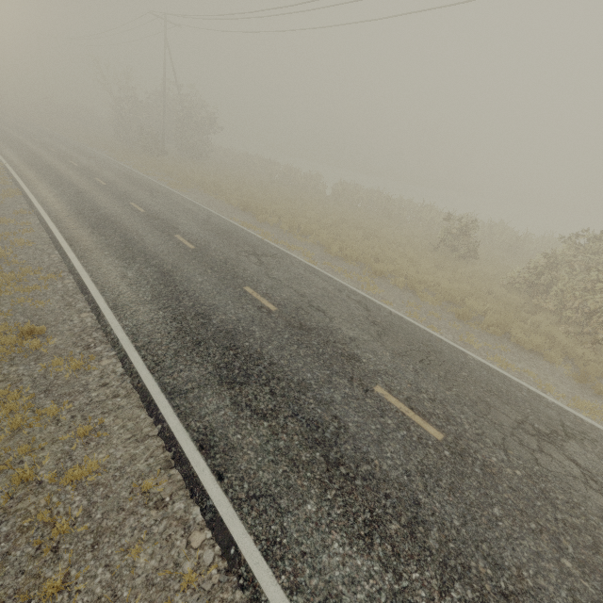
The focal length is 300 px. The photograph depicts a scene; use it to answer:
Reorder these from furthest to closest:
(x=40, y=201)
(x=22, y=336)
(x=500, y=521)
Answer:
(x=40, y=201) > (x=22, y=336) > (x=500, y=521)

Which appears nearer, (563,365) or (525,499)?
(525,499)

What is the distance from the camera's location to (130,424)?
16.5 ft

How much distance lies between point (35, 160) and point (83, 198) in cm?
1016

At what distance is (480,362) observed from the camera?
8.05 meters

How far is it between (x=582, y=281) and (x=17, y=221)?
21503 mm

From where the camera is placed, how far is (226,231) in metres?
13.9

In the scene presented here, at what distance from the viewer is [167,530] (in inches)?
152

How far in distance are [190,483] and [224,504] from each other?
2.02ft

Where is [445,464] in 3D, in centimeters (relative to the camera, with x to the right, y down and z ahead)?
(241, 273, 506)

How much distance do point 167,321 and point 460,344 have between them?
26.8 ft

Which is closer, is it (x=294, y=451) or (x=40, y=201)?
(x=294, y=451)

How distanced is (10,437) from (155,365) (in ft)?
7.39

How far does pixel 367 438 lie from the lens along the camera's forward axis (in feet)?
17.3

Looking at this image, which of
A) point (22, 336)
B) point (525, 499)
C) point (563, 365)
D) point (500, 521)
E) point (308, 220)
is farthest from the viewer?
point (308, 220)

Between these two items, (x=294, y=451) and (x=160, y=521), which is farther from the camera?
(x=294, y=451)

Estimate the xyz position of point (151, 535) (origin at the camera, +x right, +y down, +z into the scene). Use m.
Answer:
(-1.90, 2.96, 3.81)

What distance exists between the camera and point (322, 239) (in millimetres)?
15227

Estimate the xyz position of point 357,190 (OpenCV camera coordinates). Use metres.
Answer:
(4.58, -9.04, 24.62)

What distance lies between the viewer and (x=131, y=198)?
1592 cm

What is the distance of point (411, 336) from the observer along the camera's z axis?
8.52 meters
